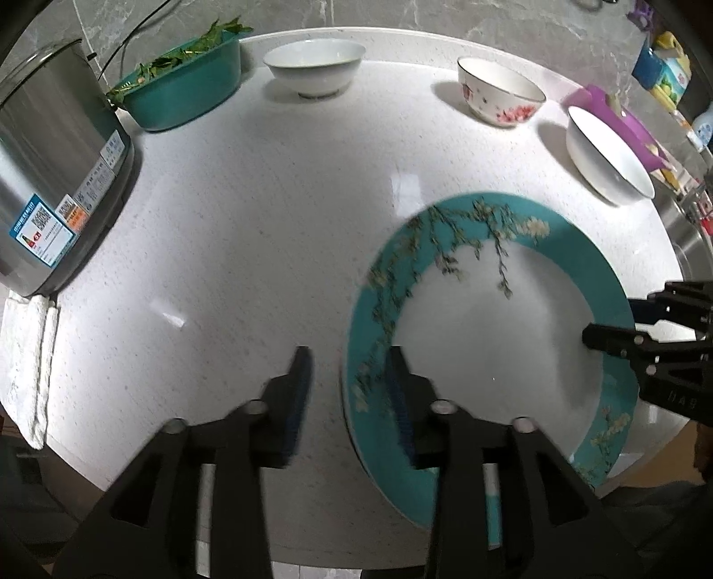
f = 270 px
Camera-to-plate @ (575, 249) range? A rough figure will do. Write numbers in words.
Answer:
seven inches
Which is closer: the white speckled counter @ (276, 214), pixel (168, 152)?
Answer:
the white speckled counter @ (276, 214)
Distance of pixel (226, 214) from the lens? A rough figure will do. Write numbers in words.
Answer:
eight inches
How far into the scene is pixel (174, 344), counting from the camera? A rough figure will do. Write numbers in words.
Answer:
six inches
Pixel (293, 188) or pixel (159, 278), farther from camera?
Answer:
pixel (293, 188)
